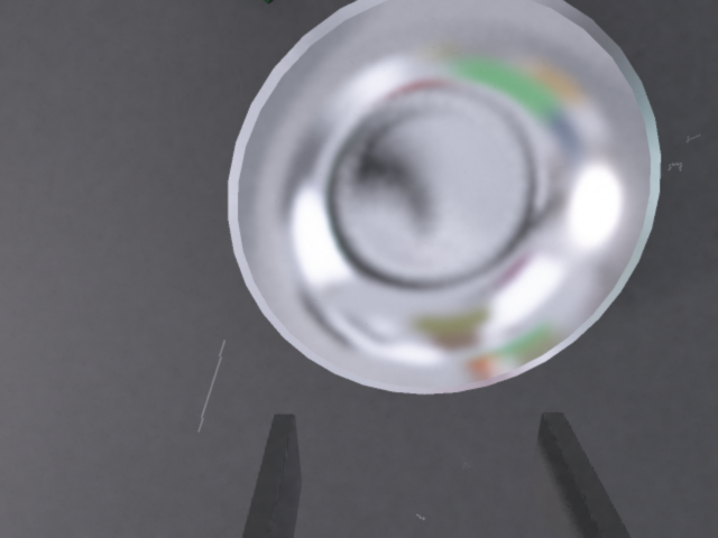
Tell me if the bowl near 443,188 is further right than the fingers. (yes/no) yes
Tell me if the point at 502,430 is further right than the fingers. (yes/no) yes
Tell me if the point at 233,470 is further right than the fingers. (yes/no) no
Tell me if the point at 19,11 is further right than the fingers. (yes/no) no
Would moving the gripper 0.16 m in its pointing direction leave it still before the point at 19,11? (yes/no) no
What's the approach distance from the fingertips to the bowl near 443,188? 8.7 cm.
